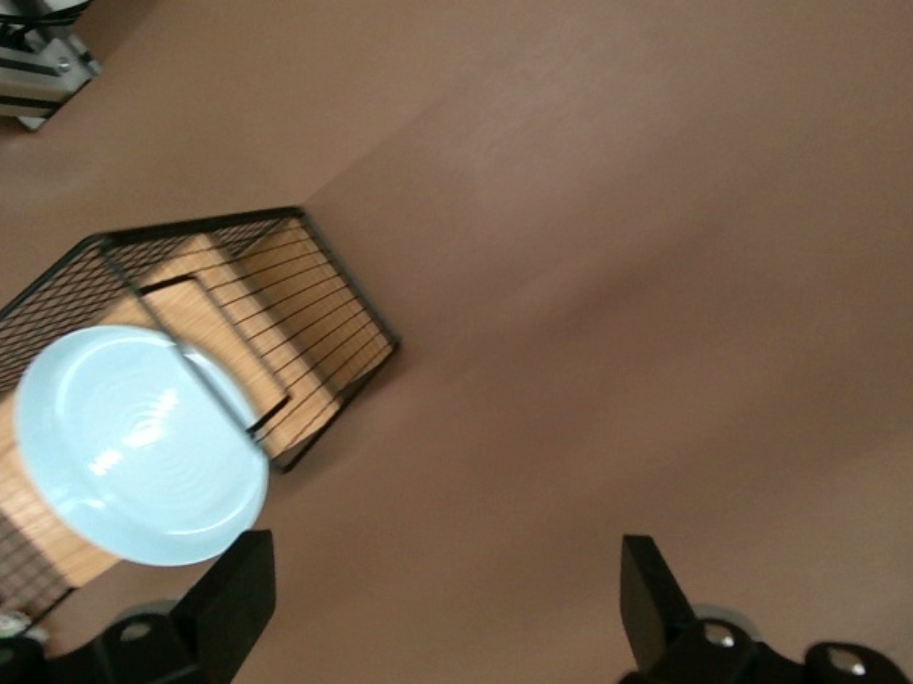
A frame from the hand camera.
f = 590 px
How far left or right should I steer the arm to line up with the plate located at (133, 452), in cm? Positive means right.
-24.9
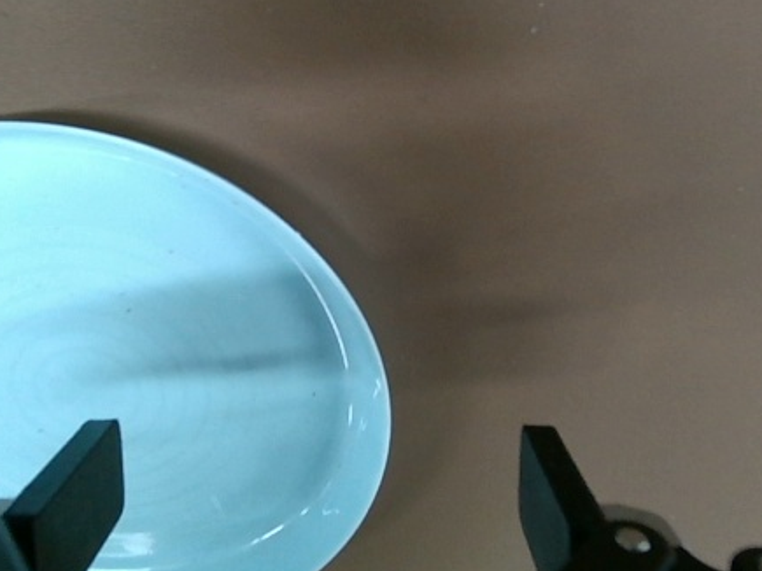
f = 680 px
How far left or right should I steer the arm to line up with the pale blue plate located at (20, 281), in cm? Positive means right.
-9.2
